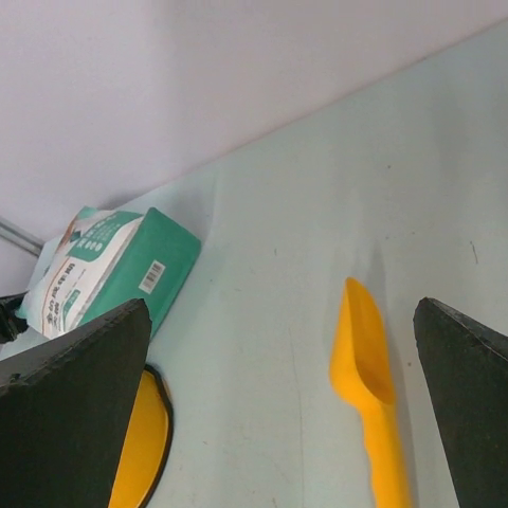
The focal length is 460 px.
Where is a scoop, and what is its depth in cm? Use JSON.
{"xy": [359, 362], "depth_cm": 37.0}
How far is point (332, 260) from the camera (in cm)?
51.3
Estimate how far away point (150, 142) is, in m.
0.764
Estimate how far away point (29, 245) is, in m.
1.001
